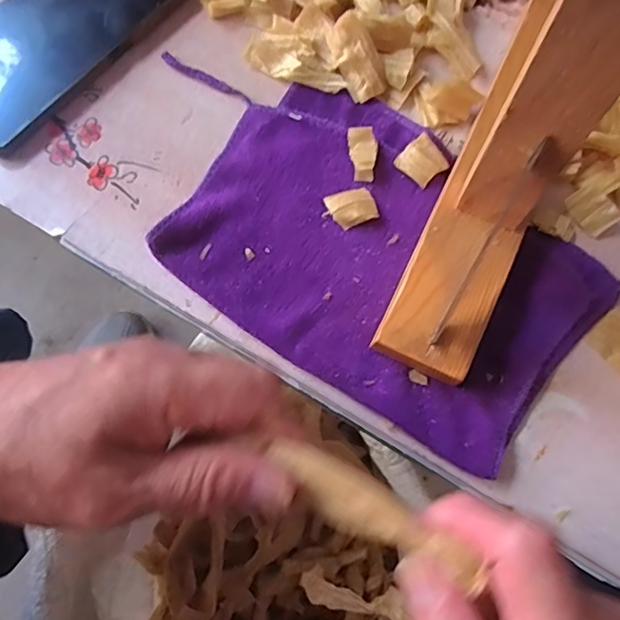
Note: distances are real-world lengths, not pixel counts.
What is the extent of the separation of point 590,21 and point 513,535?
0.524ft

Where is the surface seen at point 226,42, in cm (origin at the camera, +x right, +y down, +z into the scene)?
(-5.1, -16.5, 33.7)

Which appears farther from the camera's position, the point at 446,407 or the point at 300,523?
the point at 300,523

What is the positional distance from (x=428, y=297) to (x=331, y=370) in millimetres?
60

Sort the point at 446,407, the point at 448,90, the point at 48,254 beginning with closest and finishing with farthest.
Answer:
1. the point at 446,407
2. the point at 448,90
3. the point at 48,254

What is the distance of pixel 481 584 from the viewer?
183mm

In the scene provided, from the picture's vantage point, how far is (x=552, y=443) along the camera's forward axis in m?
0.276

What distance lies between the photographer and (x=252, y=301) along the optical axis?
28.3 centimetres

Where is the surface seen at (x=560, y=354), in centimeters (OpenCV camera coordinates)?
(13.2, 2.3, 28.7)

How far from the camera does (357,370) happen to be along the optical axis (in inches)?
10.84

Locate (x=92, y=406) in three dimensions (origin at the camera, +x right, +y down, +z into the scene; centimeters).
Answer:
(-7.2, 3.2, 18.1)

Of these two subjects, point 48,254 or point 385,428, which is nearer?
point 385,428

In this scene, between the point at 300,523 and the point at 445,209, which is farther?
the point at 300,523

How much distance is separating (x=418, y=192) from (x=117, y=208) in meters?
0.168

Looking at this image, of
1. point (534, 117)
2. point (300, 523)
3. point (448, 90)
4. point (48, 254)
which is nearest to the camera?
point (534, 117)

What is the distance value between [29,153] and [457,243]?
0.244 m

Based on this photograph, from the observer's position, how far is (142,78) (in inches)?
12.89

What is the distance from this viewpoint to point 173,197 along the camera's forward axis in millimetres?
307

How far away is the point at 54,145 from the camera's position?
31.3 centimetres

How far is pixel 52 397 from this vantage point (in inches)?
7.16

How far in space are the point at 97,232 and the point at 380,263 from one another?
156mm

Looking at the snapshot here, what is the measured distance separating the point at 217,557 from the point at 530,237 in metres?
0.388

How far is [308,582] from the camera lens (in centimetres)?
45.6
